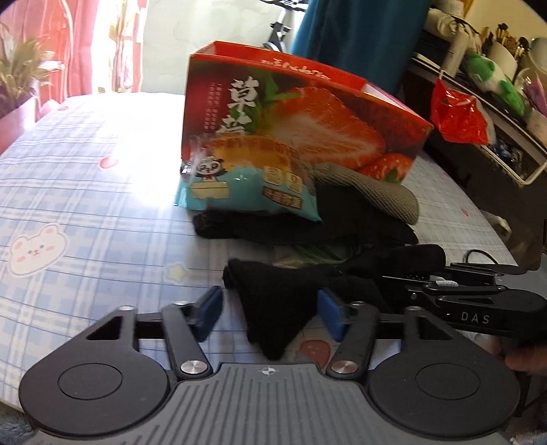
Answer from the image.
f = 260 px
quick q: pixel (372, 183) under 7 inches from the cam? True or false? false
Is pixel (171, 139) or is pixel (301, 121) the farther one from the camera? pixel (171, 139)
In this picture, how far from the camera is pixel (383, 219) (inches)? 10.6 inches
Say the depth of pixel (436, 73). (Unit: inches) 18.3 inches
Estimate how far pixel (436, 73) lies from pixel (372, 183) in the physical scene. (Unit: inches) 19.9 inches
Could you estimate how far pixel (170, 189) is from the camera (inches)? 9.8 inches
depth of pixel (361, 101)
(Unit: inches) 9.7 inches
